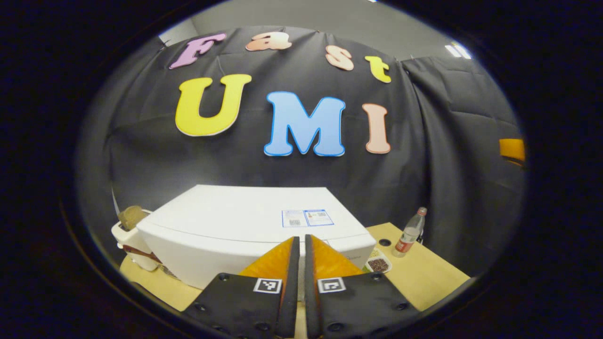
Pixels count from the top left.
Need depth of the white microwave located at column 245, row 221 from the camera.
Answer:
0.24 meters
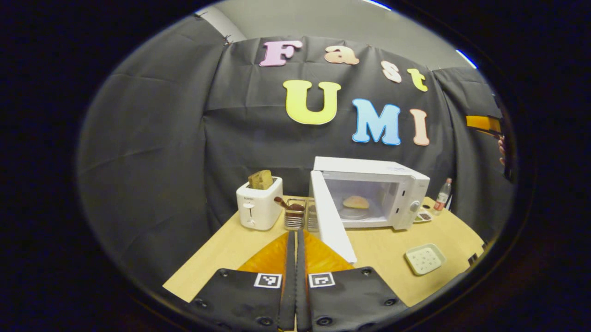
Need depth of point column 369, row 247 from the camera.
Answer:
0.40 meters
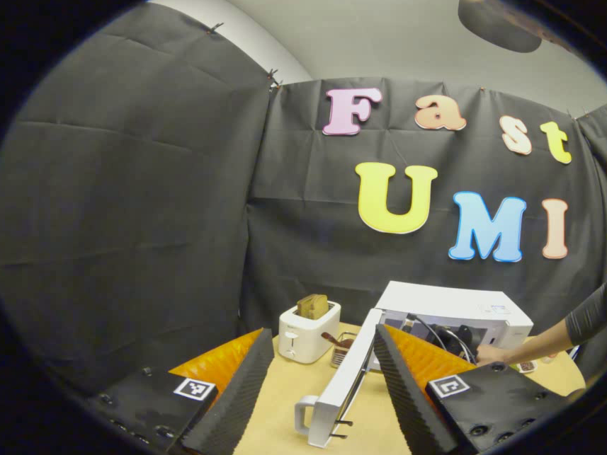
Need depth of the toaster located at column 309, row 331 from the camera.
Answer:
0.58 meters
